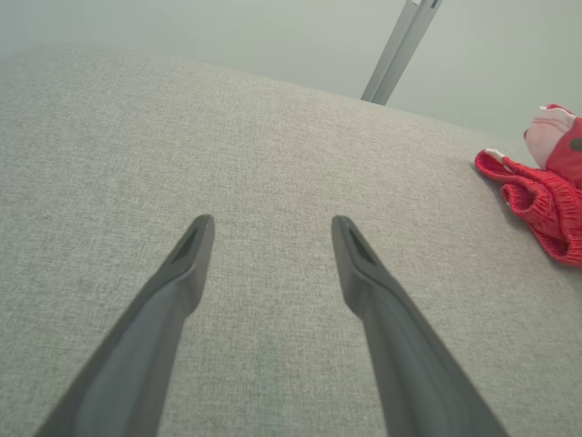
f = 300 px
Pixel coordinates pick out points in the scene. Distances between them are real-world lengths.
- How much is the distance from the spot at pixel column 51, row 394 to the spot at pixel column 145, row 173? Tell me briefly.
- Somewhere around 13.8cm.
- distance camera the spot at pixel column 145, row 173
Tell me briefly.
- 20.1cm.
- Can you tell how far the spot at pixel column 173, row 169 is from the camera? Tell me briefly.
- It's 21.2cm away.
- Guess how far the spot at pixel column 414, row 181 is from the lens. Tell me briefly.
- The spot at pixel column 414, row 181 sits about 28.6cm away.
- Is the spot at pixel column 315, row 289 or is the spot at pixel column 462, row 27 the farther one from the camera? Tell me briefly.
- That's the spot at pixel column 462, row 27.
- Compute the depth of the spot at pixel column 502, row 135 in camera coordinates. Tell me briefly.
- 85.5cm, roughly.
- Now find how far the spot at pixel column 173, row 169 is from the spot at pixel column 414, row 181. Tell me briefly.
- The distance is about 21.5cm.
